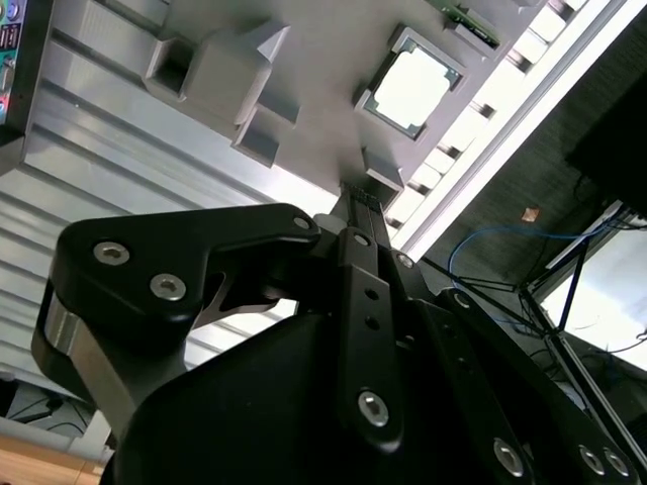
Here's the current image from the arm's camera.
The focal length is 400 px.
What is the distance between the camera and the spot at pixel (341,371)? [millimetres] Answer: 70 millimetres.
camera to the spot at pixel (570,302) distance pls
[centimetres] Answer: 112.4 centimetres.
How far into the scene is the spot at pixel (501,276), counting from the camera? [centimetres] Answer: 144.9 centimetres.
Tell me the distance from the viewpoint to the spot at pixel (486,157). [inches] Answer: 13.1 inches.
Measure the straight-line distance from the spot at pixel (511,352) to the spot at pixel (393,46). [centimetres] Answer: 23.1 centimetres.
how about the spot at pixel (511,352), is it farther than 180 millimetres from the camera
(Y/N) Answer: N.
